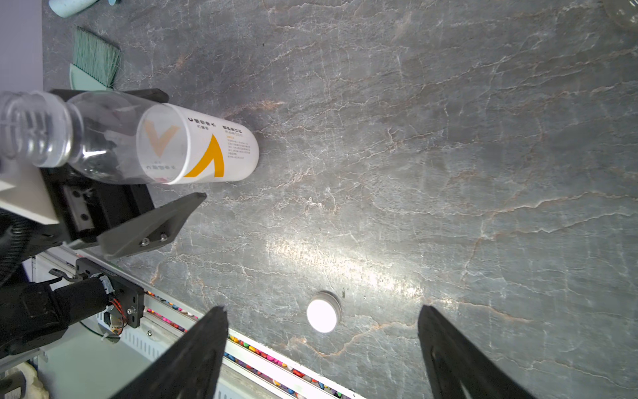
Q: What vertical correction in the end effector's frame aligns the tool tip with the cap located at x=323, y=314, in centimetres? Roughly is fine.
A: You'd move 14 centimetres down.
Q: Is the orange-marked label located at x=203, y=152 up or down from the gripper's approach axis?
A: It's up.
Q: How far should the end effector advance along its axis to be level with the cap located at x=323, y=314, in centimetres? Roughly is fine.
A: Still 11 centimetres.
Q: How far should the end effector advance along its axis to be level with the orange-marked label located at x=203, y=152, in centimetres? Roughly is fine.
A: Still 13 centimetres.
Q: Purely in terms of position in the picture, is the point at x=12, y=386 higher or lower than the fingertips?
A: In the picture, the point at x=12, y=386 appears lower than the fingertips.
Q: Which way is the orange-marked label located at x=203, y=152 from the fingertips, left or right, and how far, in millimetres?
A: Something like 107 millimetres to the left.
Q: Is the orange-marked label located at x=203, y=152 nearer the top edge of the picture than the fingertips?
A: Yes.
